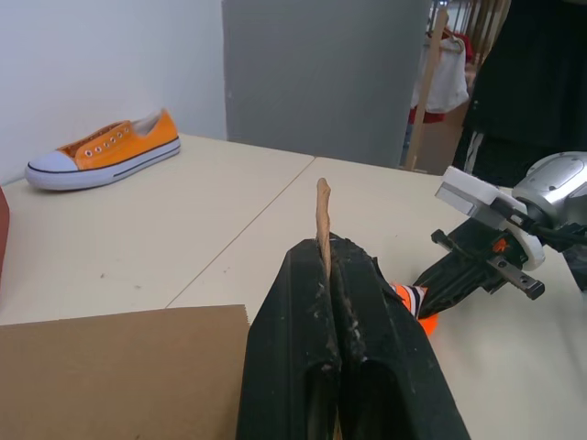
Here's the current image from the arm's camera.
Looking through the camera, the spot at pixel <214, 79> is about 36.9 inches away.
The distance from the spot at pixel <206, 104> to the spot at pixel <481, 192> is 32.0 inches.
The scene depth at the spot at pixel <206, 104> is 36.8 inches.
Of the spot at pixel <505, 223> and the spot at pixel <370, 280>, the shallower in depth is the spot at pixel <370, 280>.
The distance of the spot at pixel <67, 310> from the spot at pixel <505, 223> is about 15.1 inches.
The direct distance between the spot at pixel <214, 79> and the spot at pixel <370, 280> works out to 38.3 inches.
For the spot at pixel <67, 310> versus the spot at pixel <481, 192>, the deeper object is the spot at pixel <67, 310>.
Relative to the camera, the spot at pixel <471, 384> sits at a depth of 10.9 inches.
